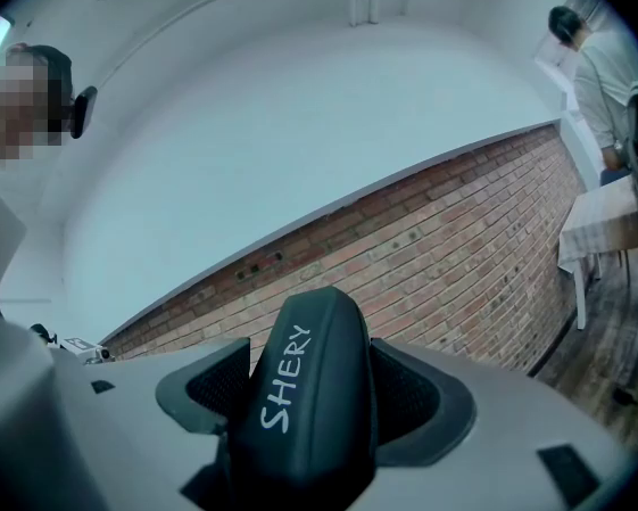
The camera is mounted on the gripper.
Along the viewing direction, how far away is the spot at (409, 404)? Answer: About 5 centimeters.
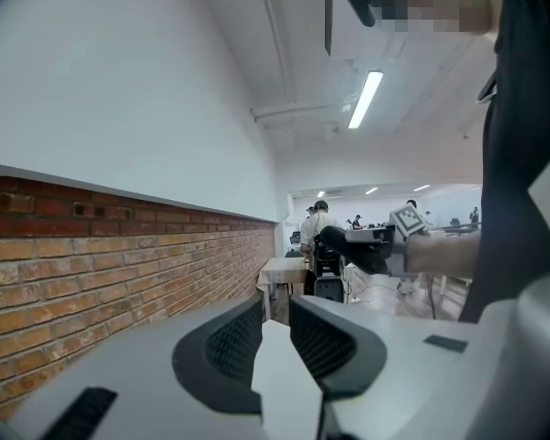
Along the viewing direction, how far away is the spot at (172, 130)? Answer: About 55 centimeters.
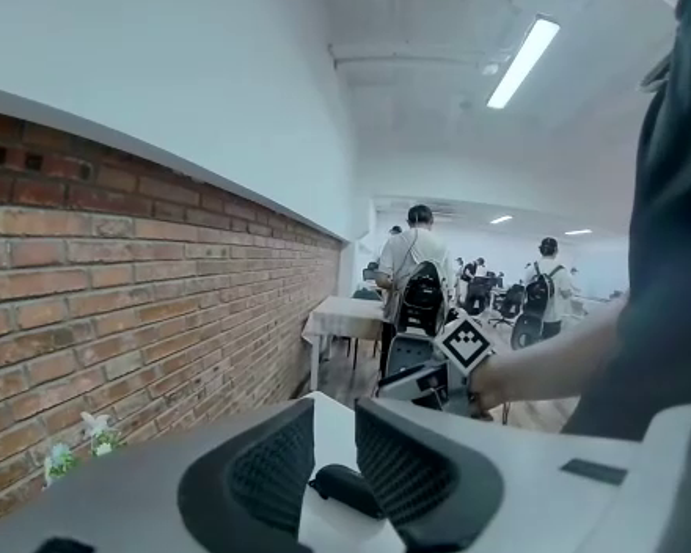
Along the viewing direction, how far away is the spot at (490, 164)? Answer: About 290 centimeters.
